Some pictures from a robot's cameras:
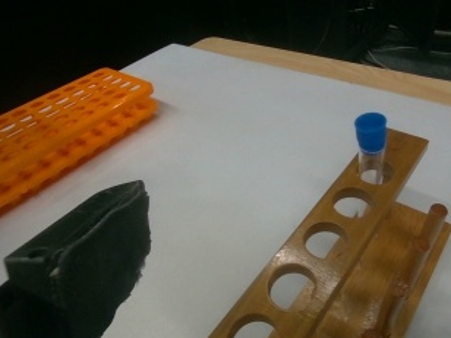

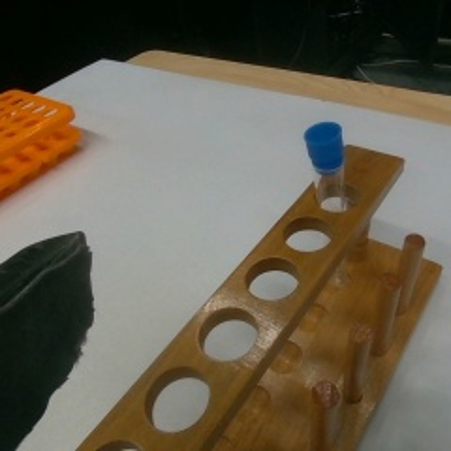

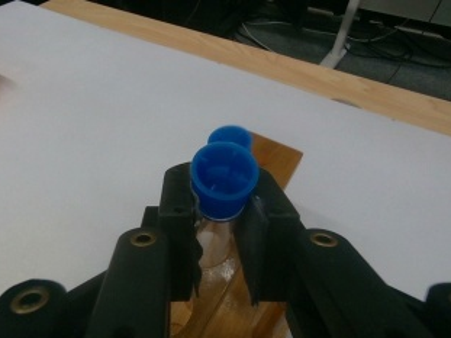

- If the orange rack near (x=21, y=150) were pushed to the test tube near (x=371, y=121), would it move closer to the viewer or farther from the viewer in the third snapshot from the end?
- Closer.
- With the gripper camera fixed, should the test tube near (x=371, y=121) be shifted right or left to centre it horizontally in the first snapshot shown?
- Left.
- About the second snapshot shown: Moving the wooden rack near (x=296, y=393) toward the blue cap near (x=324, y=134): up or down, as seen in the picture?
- Up.
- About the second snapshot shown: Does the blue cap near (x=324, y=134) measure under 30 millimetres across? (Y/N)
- Y.
